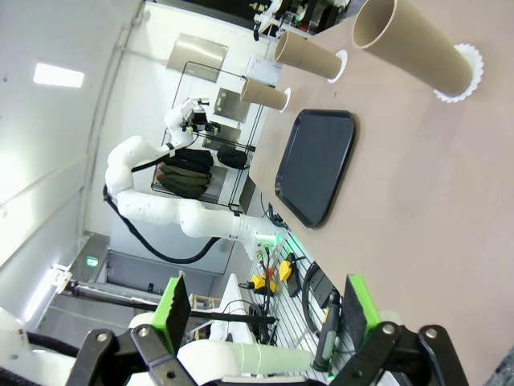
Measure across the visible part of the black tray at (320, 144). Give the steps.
Physical span ≈ 26.3 cm
Edges: (296, 215), (332, 110)
Span in the image = √((332 - 296)² + (215 - 110)²) = 111 px
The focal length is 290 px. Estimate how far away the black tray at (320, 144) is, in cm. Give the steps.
Depth = focal length × physical span / span in the image = 290 × 26.3 / 111 = 68.7 cm
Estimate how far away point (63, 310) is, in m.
2.65
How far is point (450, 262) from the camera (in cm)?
28.6
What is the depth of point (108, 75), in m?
3.42
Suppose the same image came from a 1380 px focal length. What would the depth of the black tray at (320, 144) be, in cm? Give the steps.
Depth = focal length × physical span / span in the image = 1380 × 26.3 / 111 = 327.0 cm
